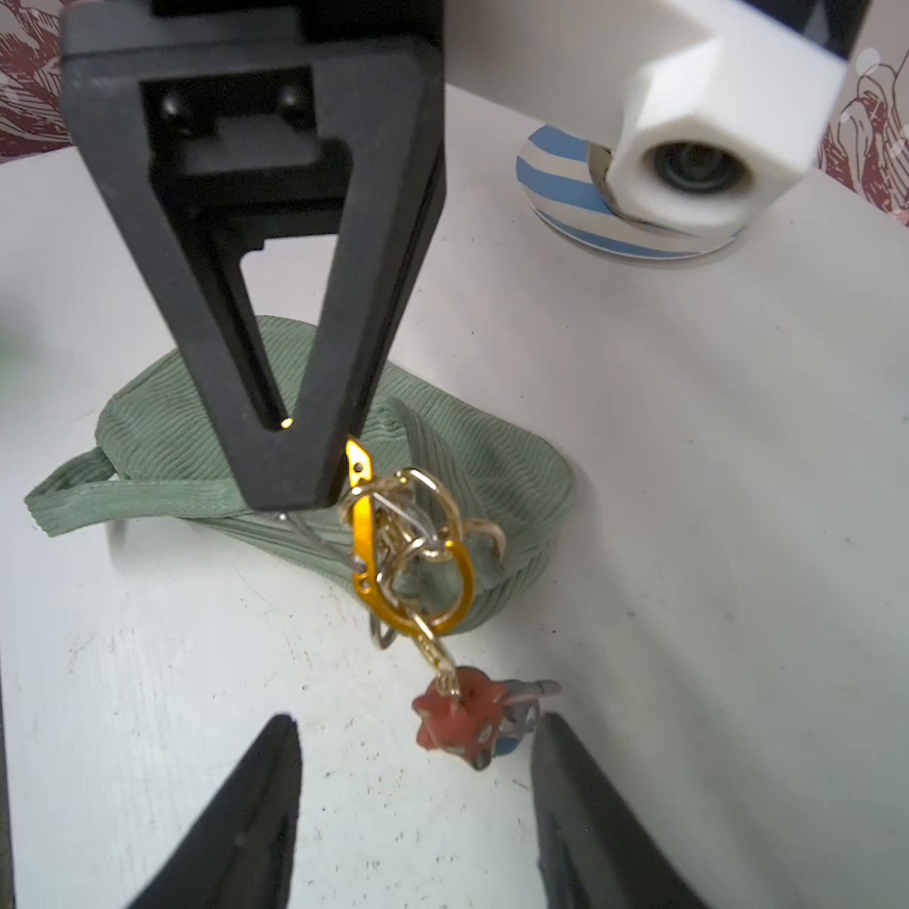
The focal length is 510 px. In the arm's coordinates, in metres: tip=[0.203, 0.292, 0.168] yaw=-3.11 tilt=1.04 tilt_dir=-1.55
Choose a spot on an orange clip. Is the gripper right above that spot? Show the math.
Orange clip: pixel (365, 542)
Where the gripper would land: (402, 779)
Gap right in the picture ≈ -0.011 m
Gap up in the picture ≈ 0.033 m
Picture right, in the arm's axes = (cos(yaw), sin(yaw)) = (cos(-3.11), sin(-3.11)) = (-1.000, -0.032)
Picture up, in the arm's axes = (-sin(yaw), cos(yaw)) = (0.032, -1.000)
Move = gap right × picture right + gap up × picture up = -0.011 × (-1.000, -0.032) + 0.033 × (0.032, -1.000) = (0.012, -0.033) m
Target = tip + move = (0.203, 0.292) + (0.012, -0.033) = (0.215, 0.259) m
Length of the move = √(0.012² + (-0.033)²) = 0.035 m
Lined up (within 0.02 m)? 0.035 ≥ 0.02, so no
